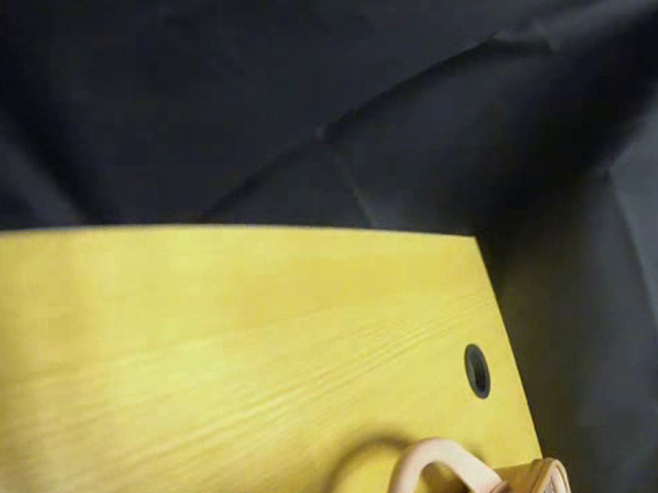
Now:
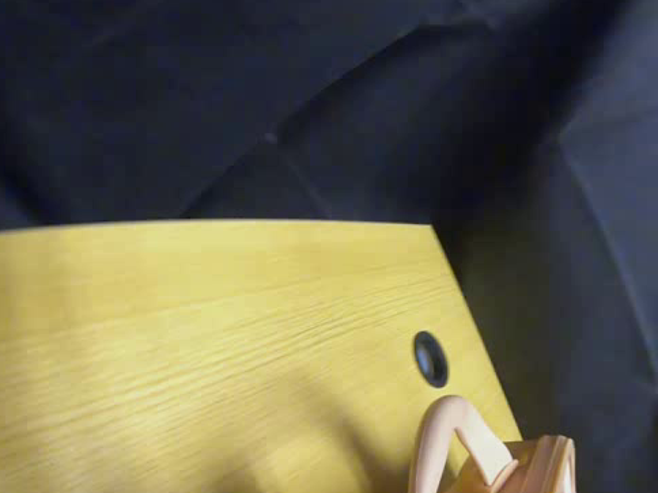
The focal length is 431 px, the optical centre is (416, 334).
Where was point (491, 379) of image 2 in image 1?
[519, 391]
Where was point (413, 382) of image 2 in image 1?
[464, 394]
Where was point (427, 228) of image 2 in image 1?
[471, 241]
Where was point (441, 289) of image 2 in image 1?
[484, 303]
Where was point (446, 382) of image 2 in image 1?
[488, 393]
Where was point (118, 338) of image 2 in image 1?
[231, 359]
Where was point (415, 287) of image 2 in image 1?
[463, 302]
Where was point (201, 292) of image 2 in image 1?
[302, 310]
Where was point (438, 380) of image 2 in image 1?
[482, 392]
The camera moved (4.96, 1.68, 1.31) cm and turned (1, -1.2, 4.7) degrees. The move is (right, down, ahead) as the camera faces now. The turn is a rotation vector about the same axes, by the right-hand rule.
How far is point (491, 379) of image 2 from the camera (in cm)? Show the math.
In image 1: (519, 391)
Lens distortion: too large to triangulate
Depth: about 45.2 cm
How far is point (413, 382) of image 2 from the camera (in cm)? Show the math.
In image 1: (464, 394)
Lens distortion: too large to triangulate
Depth: about 31.4 cm
